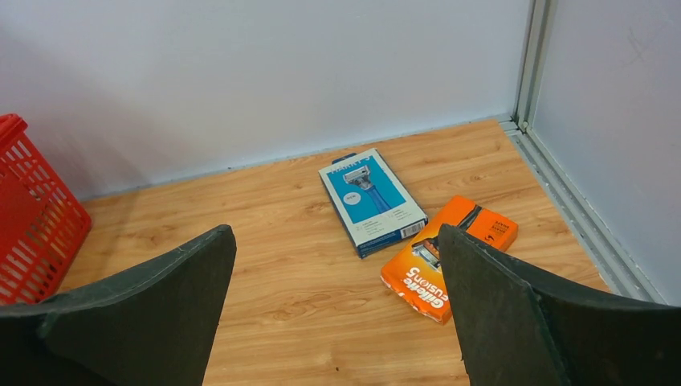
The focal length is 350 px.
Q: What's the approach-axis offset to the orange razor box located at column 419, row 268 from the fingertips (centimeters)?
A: 13 cm in the pointing direction.
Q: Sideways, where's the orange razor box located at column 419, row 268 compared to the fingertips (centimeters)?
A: Roughly 11 cm right for the orange razor box located at column 419, row 268.
